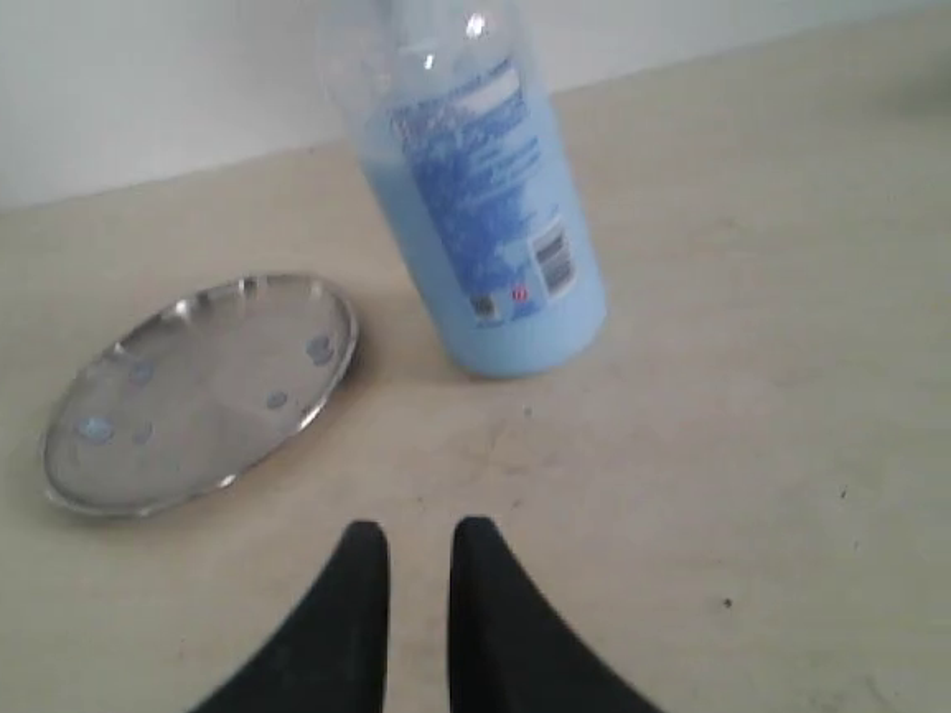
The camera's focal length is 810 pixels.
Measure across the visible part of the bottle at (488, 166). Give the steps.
True size: about 8.2 cm
Edges: (379, 205), (561, 141)
Apparent size = sqrt((561 - 379)^2 + (205 - 141)^2) = 193 px
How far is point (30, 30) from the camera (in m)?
0.74
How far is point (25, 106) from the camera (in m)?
0.80
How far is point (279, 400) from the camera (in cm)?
45.4
